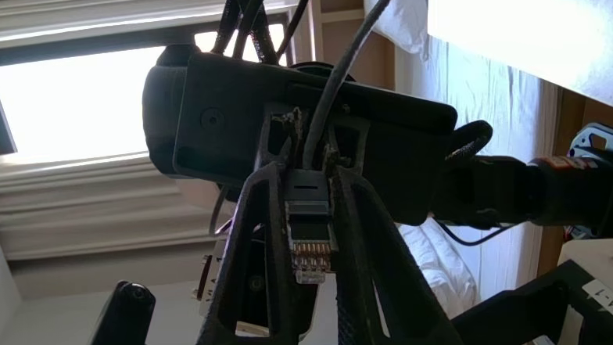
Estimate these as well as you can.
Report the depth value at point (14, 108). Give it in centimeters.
230.1 centimeters or so.
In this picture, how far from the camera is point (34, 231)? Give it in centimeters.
The depth is 246.2 centimeters.
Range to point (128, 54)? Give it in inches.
It's about 90.5 inches away.
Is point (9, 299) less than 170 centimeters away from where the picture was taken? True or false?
false
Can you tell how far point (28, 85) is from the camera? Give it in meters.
It's about 2.276 meters away.
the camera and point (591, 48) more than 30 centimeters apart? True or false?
true
